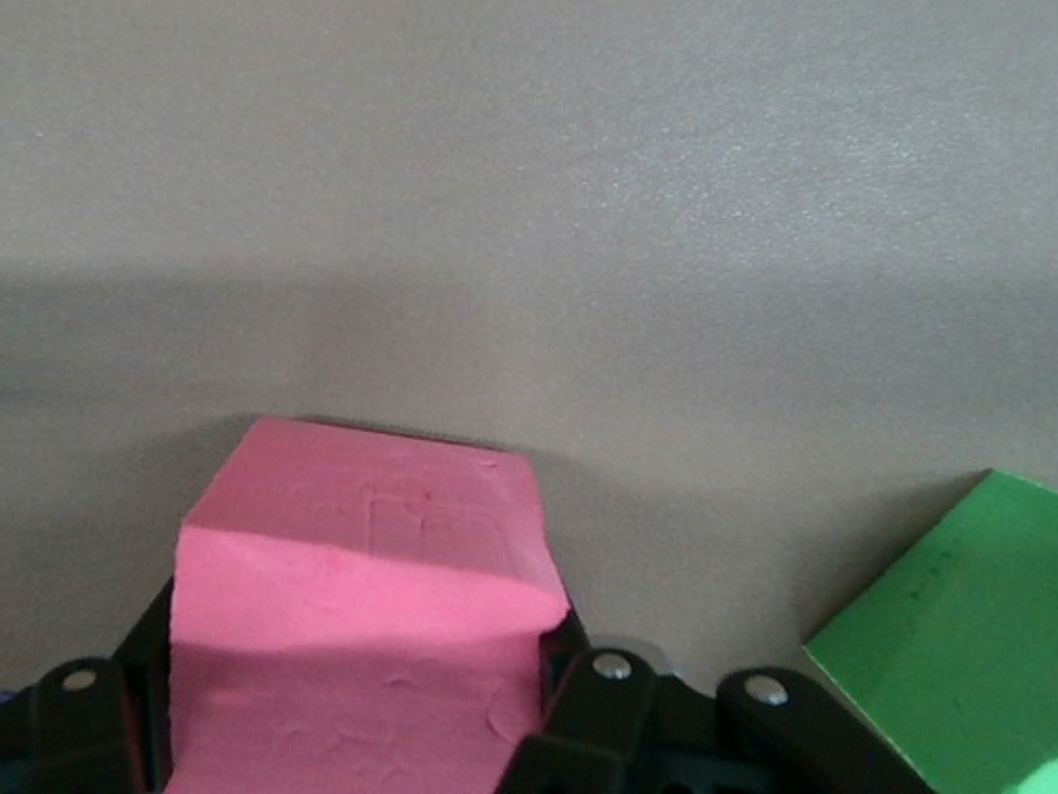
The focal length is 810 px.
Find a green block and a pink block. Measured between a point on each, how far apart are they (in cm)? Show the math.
Green block: pixel (956, 652), depth: about 15.6 cm
Pink block: pixel (369, 593), depth: about 12.1 cm
Gap in the image plane: about 11.5 cm
Depth gap = 15.6 - 12.1 = 3.5 cm
Straight-line distance = sqrt(gap in the image plane^2 + depth gap^2) = sqrt(11.5^2 + 3.5^2) = 12.0 cm
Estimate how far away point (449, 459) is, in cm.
17.3
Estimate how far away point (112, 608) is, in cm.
19.3
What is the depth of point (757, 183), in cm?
18.3
